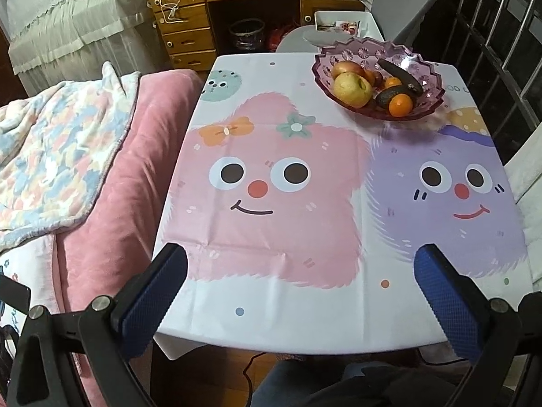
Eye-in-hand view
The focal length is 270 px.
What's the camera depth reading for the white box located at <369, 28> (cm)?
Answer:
Approx. 100.0cm
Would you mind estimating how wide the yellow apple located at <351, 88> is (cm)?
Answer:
Approx. 7.3cm
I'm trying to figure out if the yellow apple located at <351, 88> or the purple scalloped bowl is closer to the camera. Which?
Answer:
The yellow apple
